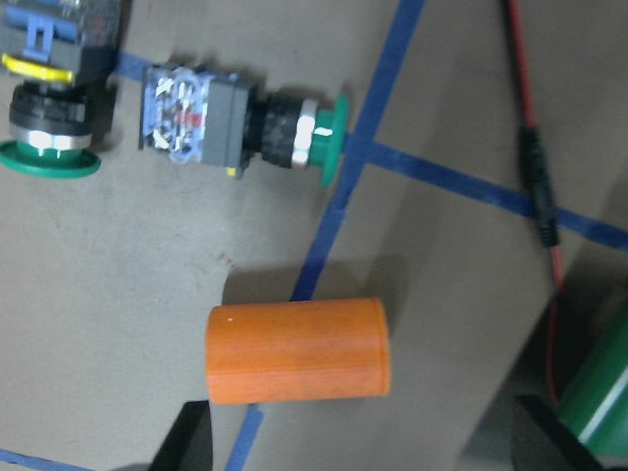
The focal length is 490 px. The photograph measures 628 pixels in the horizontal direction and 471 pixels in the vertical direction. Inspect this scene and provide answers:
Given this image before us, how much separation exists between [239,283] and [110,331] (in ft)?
0.237

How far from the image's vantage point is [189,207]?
23.2 cm

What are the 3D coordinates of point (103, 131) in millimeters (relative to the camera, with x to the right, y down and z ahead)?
(-93, -46, 217)

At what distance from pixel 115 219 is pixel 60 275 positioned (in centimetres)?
4.2

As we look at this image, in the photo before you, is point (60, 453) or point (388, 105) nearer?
point (388, 105)

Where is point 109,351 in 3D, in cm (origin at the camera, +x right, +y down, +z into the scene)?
(-10.7, 6.1, 26.0)

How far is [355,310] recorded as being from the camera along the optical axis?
8.94 inches

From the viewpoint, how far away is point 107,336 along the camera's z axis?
10.11 inches

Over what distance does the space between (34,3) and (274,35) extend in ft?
0.287

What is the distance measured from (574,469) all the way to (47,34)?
20.3 centimetres

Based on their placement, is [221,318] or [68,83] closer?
[68,83]

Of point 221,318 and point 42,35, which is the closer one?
point 42,35

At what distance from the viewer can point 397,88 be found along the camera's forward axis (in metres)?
0.213

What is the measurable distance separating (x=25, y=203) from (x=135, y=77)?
0.260 feet

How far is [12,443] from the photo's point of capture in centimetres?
28.3

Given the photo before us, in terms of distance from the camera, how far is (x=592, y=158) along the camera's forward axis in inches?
8.87

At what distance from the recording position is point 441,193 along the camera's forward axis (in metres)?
0.231

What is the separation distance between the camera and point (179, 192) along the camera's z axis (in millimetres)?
229

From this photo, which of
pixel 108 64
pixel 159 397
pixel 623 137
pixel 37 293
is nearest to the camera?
pixel 108 64

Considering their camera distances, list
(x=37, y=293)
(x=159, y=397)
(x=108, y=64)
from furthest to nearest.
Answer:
(x=159, y=397) → (x=37, y=293) → (x=108, y=64)

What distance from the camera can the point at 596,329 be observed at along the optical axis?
25.6 centimetres

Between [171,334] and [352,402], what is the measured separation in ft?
0.350

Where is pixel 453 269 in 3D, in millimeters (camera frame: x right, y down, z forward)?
(70, 17, 246)
